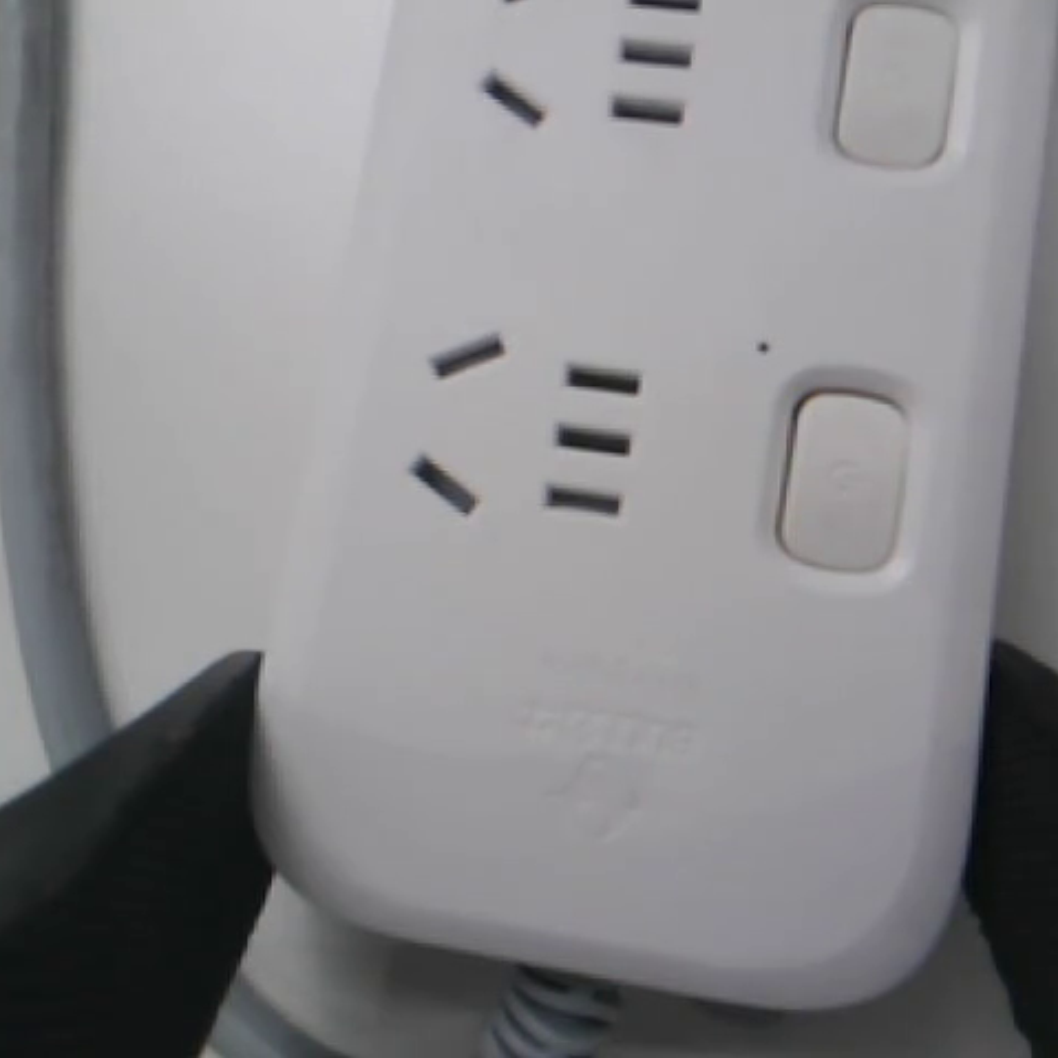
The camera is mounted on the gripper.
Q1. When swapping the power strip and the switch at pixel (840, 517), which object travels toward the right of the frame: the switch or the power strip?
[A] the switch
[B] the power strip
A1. [B] the power strip

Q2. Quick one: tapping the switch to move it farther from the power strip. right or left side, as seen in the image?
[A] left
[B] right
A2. [A] left

